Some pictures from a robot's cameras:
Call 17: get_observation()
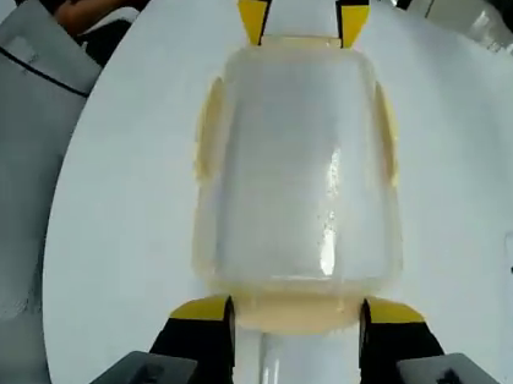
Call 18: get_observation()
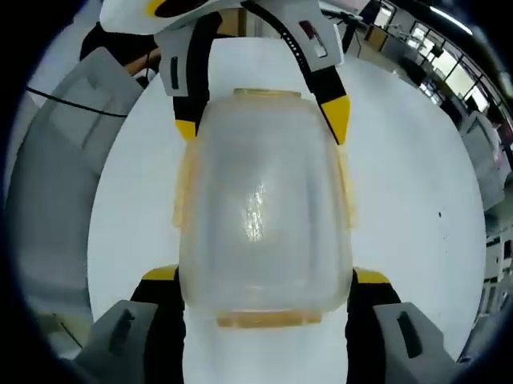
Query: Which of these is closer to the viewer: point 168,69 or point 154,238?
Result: Point 168,69, by the look of it.
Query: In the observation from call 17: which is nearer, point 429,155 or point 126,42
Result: It looks like point 429,155 is nearer.
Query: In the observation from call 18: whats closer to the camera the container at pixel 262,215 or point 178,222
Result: I'd say the container at pixel 262,215.
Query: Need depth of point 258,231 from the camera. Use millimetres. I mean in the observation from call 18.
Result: About 105 millimeters.
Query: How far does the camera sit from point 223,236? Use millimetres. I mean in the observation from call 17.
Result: Around 122 millimeters.
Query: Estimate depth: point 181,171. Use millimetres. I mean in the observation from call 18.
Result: Roughly 185 millimeters from the viewpoint.
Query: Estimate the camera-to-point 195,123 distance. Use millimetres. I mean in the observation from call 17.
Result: Looks like 266 millimeters.
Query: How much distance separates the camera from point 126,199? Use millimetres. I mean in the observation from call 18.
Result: That's 169 millimeters.
